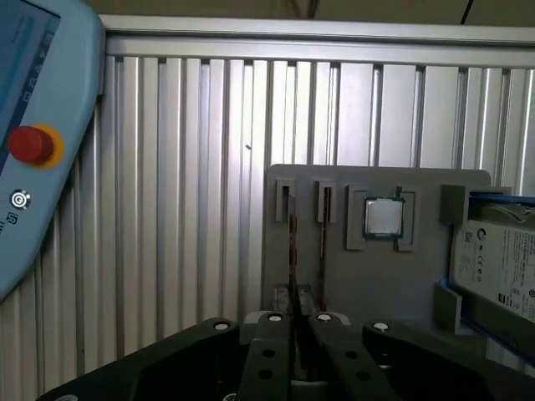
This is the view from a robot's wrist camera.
Verify: width of the small square silver processor > 3 inches? (yes/no)
=> No.
